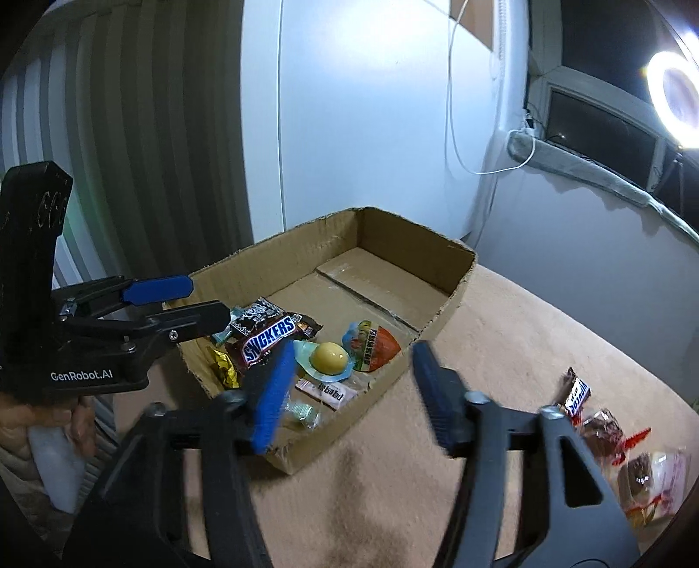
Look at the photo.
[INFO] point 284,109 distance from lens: 8.1 inches
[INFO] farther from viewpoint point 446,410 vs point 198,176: point 198,176
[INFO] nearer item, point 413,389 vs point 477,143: point 413,389
